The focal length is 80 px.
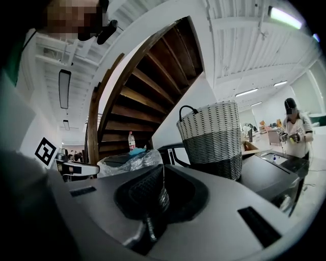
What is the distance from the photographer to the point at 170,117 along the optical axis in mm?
1843

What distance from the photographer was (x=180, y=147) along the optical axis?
3.846 ft

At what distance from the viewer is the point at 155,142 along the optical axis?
2.043m

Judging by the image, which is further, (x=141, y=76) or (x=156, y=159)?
(x=141, y=76)

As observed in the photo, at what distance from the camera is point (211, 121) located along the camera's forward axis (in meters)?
0.341

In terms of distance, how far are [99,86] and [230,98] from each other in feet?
14.604

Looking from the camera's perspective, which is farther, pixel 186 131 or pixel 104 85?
pixel 104 85

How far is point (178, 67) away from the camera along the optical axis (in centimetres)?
109.6

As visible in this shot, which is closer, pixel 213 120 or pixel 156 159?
pixel 213 120

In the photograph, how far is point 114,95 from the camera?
777 mm

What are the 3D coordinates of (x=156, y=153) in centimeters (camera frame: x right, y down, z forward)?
(-7.6, 26.9, 78.8)

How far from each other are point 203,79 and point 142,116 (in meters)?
1.647

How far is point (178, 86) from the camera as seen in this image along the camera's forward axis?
5.369ft

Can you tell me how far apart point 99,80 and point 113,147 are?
136.9cm

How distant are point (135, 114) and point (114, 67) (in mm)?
832

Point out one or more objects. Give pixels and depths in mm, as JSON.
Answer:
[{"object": "basket", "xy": [211, 137], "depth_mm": 346}]

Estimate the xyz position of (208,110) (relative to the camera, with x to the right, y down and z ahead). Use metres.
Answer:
(0.217, -0.083, 0.341)

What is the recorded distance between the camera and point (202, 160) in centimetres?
37.5
